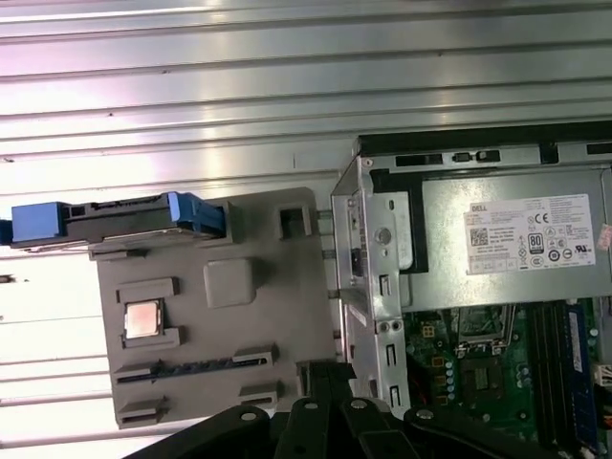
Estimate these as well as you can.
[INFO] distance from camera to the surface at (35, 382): 14.5 inches
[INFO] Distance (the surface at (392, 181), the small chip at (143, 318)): 10.6 inches
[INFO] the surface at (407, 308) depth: 8.6 inches
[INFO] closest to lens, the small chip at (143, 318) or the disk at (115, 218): the disk
